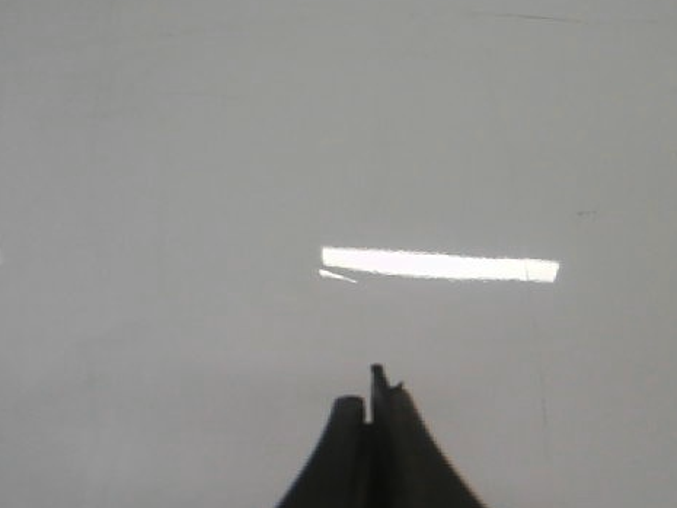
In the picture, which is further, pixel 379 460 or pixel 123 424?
pixel 123 424

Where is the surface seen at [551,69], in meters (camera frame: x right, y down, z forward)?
(0.104, -0.091, 0.347)

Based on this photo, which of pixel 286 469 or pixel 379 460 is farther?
pixel 286 469

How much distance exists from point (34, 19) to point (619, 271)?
0.321m

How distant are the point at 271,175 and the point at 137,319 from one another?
9.7 cm

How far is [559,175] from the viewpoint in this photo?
342 mm

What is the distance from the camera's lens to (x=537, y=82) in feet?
1.137

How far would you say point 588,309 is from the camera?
1.094 ft

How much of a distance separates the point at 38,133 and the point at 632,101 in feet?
0.977

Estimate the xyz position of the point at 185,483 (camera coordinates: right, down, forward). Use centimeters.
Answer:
(-7.2, 10.9, 34.5)

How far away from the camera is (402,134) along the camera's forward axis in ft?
1.155

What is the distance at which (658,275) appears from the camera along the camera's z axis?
332 millimetres

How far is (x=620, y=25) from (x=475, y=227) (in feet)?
0.400

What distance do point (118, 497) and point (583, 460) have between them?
0.219 m

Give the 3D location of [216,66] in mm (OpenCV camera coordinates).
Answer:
(-62, -95, 365)

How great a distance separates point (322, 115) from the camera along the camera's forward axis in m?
0.357

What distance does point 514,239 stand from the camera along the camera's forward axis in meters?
0.341

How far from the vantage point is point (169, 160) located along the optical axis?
0.363 meters

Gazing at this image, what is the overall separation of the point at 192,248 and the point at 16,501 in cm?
14.7

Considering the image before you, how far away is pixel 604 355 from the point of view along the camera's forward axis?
33.0 cm
